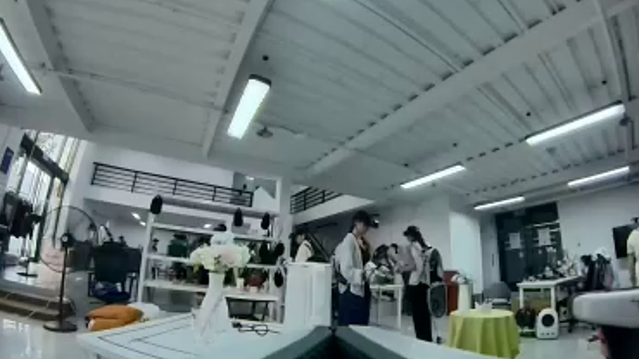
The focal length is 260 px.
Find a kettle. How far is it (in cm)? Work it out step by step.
Location: (306, 294)
Opposite edges: (285, 294), (330, 294)
Apparent size = 330 - 285 = 45 px
Actual size: about 13.4 cm
Distance = focal length * actual size / apparent size = 260 * 13.4 / 45 = 77.4 cm
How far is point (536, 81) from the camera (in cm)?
225.3
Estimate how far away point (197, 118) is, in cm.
324.1
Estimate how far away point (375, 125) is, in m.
3.33
